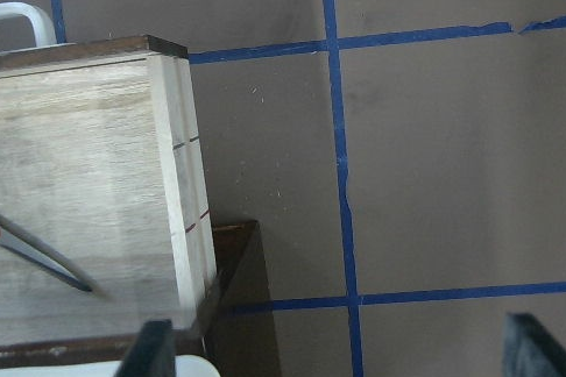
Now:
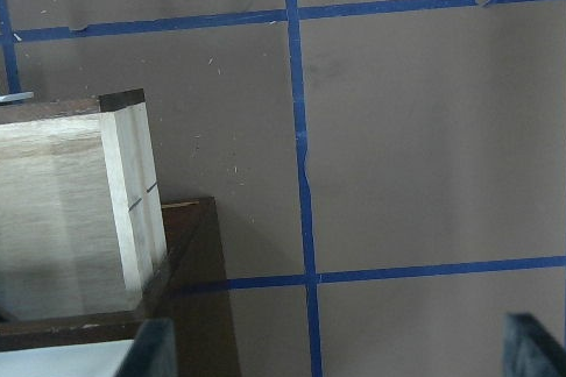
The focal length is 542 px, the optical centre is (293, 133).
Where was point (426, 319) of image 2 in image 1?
[468, 341]
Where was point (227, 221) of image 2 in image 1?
[271, 243]
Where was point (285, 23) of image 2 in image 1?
[326, 53]
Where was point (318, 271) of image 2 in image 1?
[359, 293]
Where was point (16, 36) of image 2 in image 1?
hidden
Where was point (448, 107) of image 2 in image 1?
[486, 132]
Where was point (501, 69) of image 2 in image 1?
[538, 94]
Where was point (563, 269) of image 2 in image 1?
out of view
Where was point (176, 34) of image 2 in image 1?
[222, 65]
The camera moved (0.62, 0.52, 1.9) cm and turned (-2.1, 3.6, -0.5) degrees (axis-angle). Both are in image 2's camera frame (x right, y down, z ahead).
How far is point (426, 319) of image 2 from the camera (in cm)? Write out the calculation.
In image 1: (468, 341)
Lens distortion: small
Without the rotation = (468, 341) rotated by (2.1, -3.6, 0.5) degrees = (427, 316)
Parallax in y = 316 - 319 = -3 px, too small to triangulate
Depth: about 50.1 cm
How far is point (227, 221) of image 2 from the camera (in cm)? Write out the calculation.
In image 1: (271, 243)
Lens distortion: small
Without the rotation = (271, 243) rotated by (2.1, -3.6, 0.5) degrees = (236, 223)
Parallax in x = 236 - 227 = 9 px, too small to triangulate
Depth: about 48.5 cm
